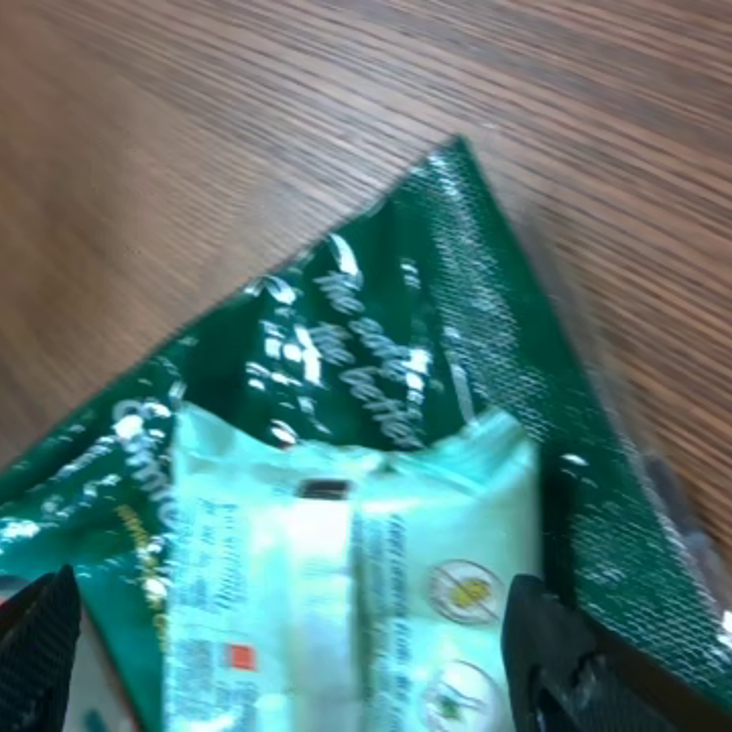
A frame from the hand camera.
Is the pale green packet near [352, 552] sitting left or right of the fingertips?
Pretty sure it's right.
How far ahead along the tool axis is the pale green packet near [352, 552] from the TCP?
17 millimeters from the fingertips.
